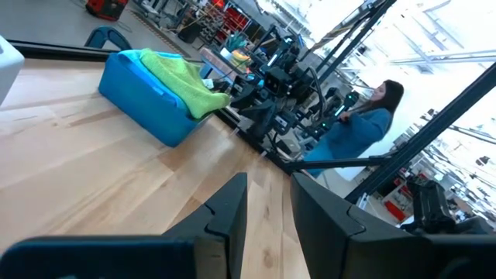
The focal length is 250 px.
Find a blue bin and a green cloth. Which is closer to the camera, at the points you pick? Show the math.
Blue bin: pixel (142, 100), depth ≈ 42.8 cm
Green cloth: pixel (178, 74), depth ≈ 47.6 cm
Comparison: 42.8 < 47.6
Closer: blue bin
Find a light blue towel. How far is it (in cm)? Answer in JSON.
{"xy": [128, 56], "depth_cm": 42.2}
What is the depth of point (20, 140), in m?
0.26
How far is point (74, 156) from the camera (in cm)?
29.4
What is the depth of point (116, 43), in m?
0.59
